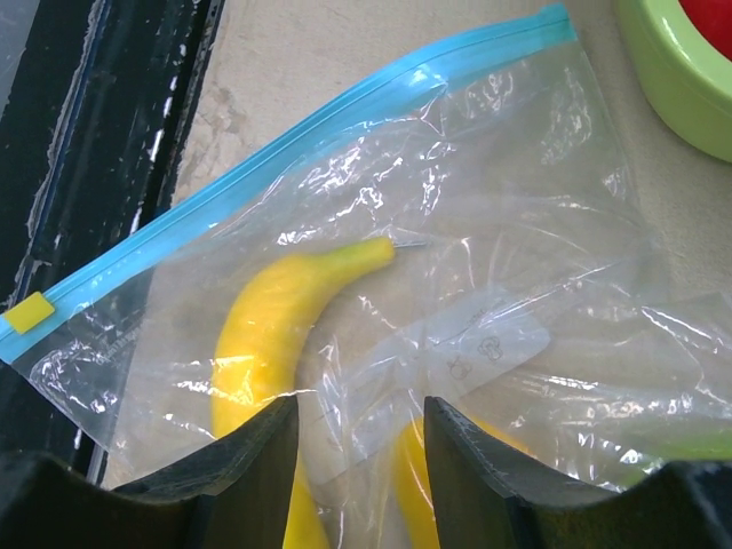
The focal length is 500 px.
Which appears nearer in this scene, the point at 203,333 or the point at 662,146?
the point at 662,146

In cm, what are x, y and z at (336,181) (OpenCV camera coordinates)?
(-1.4, -4.5, 23.9)

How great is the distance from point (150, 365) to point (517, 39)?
0.223m

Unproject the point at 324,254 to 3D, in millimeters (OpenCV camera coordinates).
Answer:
(-19, -9, 228)

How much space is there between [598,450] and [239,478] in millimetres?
166

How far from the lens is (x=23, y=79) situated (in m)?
0.299

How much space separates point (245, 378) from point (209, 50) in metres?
0.188

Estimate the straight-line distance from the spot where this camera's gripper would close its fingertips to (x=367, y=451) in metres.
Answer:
0.080

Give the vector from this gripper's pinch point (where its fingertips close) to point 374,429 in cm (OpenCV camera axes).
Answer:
(0.6, 3.0, 7.0)

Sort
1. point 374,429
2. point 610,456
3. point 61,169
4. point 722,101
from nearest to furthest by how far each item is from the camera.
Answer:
1. point 722,101
2. point 610,456
3. point 374,429
4. point 61,169

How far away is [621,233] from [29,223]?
305 millimetres

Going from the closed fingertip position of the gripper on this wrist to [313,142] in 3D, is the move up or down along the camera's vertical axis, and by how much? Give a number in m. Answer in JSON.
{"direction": "up", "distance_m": 0.093}

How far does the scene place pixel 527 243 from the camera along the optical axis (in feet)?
0.708

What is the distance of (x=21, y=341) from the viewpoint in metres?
0.184

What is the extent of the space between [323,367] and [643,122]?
177mm

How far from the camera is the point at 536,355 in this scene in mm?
206

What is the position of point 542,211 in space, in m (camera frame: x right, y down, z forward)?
(0.077, -0.028, 0.217)

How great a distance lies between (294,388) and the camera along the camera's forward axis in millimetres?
227

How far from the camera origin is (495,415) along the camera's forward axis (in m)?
0.205

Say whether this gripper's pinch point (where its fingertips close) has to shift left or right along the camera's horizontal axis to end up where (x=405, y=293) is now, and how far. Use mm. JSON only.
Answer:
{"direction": "right", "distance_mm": 20}

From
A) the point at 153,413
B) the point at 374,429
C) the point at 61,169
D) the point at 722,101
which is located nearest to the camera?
the point at 722,101

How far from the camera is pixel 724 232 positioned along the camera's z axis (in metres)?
0.198

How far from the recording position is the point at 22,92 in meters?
0.298

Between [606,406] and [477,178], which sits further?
[477,178]

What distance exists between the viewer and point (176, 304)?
251 mm

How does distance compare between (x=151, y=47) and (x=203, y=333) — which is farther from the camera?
(x=151, y=47)

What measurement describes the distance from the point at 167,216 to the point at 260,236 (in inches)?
2.22
